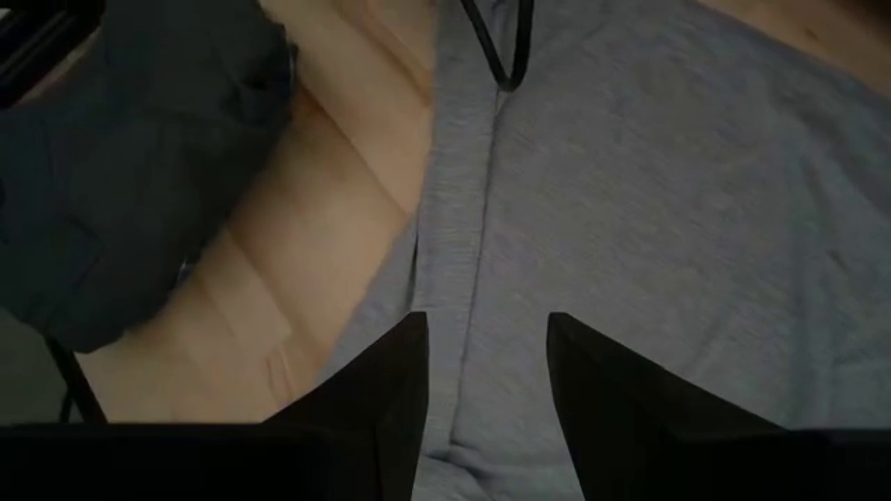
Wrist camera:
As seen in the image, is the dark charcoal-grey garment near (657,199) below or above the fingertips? Above
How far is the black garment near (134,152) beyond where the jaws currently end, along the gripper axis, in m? ~0.253 m
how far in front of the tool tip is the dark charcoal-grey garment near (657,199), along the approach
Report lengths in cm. ~23.7 cm
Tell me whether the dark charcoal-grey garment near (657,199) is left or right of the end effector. Right
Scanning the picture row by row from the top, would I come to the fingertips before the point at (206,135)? No
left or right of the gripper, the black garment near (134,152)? Left
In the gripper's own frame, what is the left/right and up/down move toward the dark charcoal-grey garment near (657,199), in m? 0.147 m to the right, 0.026 m down
